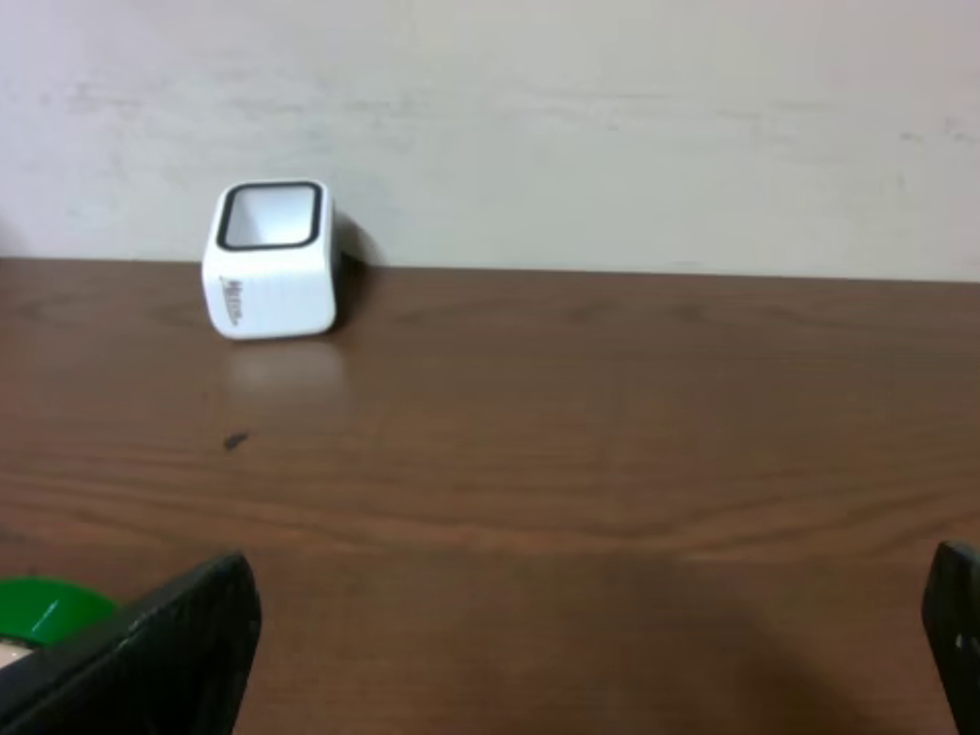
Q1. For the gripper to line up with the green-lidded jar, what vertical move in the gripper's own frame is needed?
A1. 0.088m down

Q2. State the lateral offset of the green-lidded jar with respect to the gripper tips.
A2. 0.176m left

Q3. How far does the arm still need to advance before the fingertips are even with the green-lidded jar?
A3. 0.085m

